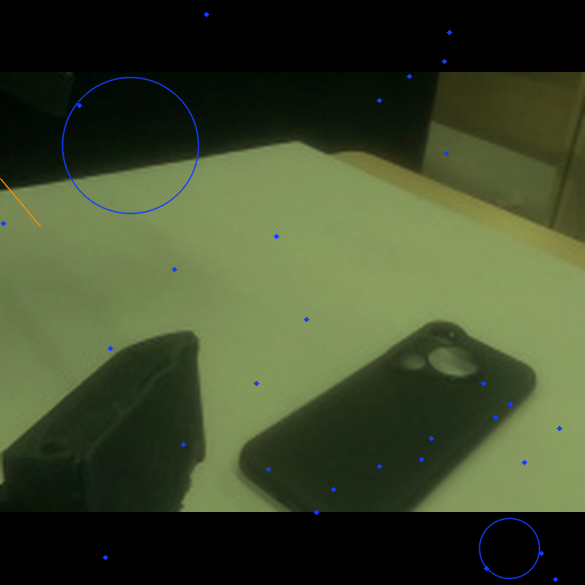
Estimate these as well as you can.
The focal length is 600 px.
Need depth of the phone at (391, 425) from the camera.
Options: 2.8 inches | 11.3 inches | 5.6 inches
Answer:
11.3 inches
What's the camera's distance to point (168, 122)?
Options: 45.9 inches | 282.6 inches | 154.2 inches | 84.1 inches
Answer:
45.9 inches
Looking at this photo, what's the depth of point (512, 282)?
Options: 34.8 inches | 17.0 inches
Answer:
17.0 inches
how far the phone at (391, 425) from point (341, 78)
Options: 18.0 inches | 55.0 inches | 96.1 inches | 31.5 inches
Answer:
55.0 inches
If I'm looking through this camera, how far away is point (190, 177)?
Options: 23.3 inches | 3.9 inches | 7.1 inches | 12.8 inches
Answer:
23.3 inches
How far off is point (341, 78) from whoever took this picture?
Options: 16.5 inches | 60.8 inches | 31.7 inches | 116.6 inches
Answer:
60.8 inches
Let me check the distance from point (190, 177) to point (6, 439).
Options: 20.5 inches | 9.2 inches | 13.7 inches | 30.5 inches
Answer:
13.7 inches
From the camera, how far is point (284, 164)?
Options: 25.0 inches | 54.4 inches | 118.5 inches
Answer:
25.0 inches
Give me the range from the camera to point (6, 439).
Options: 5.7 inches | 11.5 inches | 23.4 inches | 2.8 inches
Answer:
11.5 inches
